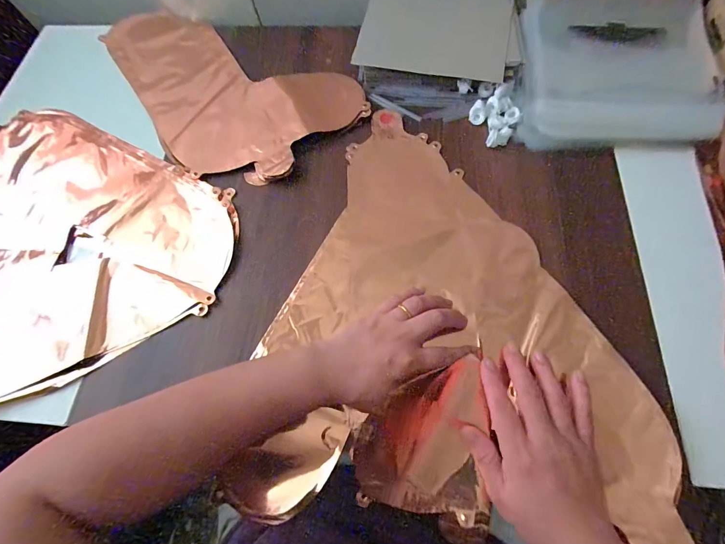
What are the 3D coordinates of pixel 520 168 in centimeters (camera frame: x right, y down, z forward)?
(19.1, -12.5, 39.6)

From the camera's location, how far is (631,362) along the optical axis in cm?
30.0

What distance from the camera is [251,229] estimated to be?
0.380 meters

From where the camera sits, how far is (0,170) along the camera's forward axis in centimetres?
43.0

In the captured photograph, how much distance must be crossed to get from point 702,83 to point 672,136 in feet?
0.224

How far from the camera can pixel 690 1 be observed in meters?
0.393

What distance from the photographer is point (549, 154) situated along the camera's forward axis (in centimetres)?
39.9

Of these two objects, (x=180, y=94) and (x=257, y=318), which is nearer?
(x=257, y=318)

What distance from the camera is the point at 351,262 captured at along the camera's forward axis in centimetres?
36.3

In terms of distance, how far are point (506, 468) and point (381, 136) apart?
0.376 metres

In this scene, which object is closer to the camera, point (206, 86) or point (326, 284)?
point (326, 284)

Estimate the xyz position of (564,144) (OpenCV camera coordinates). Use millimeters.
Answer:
(248, -156, 401)

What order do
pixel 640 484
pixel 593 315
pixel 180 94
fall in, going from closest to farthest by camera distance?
pixel 640 484 < pixel 593 315 < pixel 180 94

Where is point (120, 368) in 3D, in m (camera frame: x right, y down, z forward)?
(-0.238, 0.095, 0.336)

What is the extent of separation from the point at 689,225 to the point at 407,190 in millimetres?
304

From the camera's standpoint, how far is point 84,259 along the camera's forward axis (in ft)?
1.238

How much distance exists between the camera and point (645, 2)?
40.6 cm

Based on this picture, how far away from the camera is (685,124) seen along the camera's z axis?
1.231 feet

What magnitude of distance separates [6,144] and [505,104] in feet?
2.092

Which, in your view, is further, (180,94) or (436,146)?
(180,94)

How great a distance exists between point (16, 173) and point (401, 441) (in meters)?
0.557

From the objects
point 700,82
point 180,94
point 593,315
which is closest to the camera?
point 593,315

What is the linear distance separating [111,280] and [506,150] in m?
0.471
